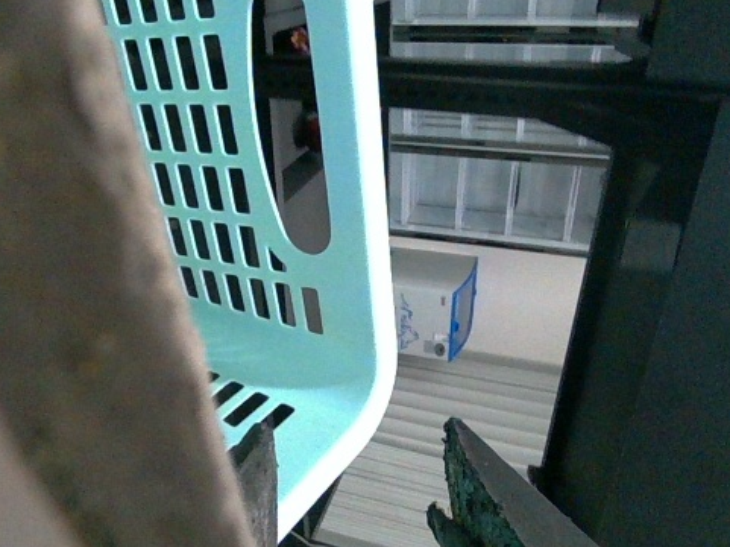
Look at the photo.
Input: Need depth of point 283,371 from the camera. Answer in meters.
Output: It's 0.291 m away.
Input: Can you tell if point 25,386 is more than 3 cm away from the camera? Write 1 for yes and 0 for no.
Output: 1
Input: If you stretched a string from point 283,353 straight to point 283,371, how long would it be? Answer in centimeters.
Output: My estimate is 0.9 cm.
